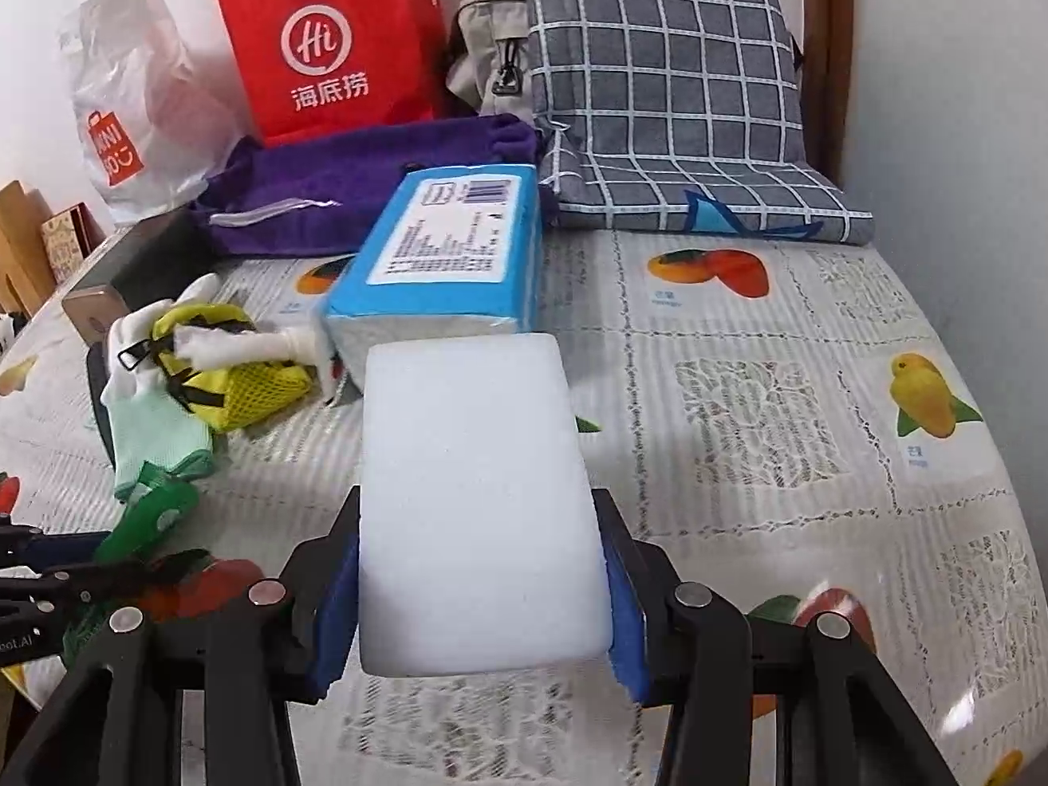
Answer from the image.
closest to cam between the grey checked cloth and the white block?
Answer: The white block
